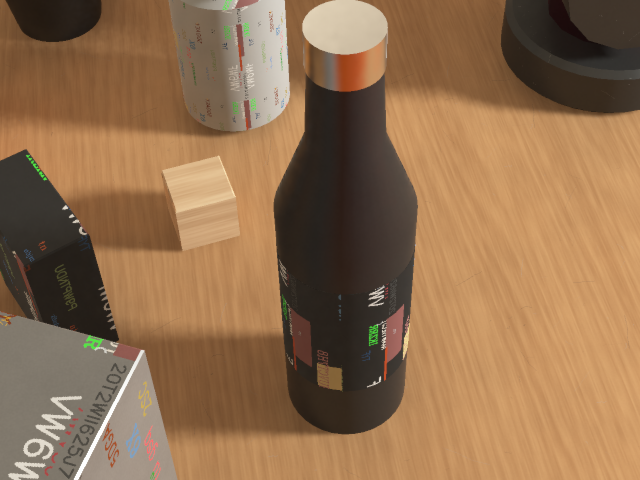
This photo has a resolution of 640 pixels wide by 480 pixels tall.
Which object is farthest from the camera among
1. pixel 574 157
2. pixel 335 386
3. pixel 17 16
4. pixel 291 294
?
pixel 17 16

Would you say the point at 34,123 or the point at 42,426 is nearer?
the point at 42,426

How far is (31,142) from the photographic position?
675mm

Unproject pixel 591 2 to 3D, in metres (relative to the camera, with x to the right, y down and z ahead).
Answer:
(0.155, -0.135, 0.620)

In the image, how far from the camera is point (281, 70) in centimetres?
65.6

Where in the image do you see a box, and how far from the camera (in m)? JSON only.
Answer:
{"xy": [49, 253], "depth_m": 0.504}

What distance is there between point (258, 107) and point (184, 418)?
206 millimetres

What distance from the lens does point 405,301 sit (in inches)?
18.89

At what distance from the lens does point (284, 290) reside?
18.75 inches

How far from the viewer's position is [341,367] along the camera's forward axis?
493 mm

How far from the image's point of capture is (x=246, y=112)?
0.659 m

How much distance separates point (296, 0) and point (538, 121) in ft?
0.646

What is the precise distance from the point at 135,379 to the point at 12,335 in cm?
4.4

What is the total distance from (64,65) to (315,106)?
0.371 meters

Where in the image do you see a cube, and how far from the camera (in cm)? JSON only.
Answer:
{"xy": [201, 203], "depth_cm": 59.4}

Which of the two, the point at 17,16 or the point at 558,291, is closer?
the point at 558,291

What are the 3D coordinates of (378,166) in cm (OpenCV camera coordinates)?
(2.2, -2.8, 41.7)

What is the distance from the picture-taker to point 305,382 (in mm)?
516

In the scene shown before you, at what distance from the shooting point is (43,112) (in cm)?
69.2
